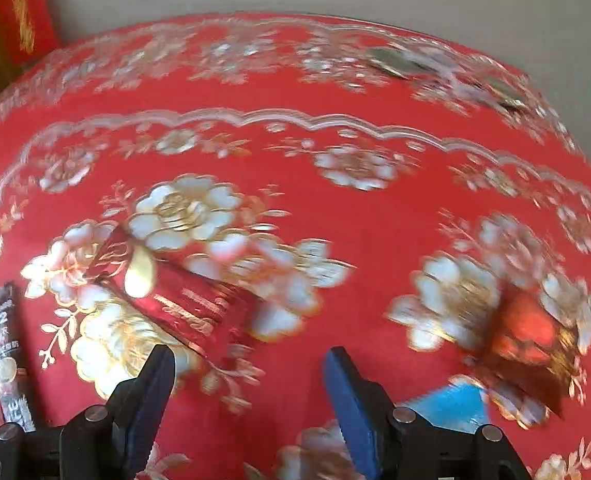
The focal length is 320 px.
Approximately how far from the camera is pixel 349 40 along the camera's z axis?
334 mm

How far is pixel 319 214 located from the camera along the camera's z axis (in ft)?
0.553

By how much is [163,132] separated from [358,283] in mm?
168

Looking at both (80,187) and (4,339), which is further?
(80,187)

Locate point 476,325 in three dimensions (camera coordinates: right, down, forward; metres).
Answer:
(0.093, 0.039, 0.138)

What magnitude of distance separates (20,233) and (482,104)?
16.42 inches

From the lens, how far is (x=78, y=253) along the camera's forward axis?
0.476 ft

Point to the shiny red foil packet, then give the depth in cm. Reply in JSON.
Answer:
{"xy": [185, 302], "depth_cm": 13.5}

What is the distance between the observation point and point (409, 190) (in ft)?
0.607

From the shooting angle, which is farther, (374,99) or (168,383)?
(374,99)

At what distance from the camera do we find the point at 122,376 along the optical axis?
0.112m

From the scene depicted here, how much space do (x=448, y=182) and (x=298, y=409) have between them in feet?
0.547

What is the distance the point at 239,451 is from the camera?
0.332 ft

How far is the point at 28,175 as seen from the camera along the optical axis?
182mm

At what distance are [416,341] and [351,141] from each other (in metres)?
0.135

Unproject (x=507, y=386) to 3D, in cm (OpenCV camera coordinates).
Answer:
(10.9, 6.7, 12.0)

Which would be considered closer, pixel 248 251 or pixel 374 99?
pixel 248 251

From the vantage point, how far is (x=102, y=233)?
0.153m
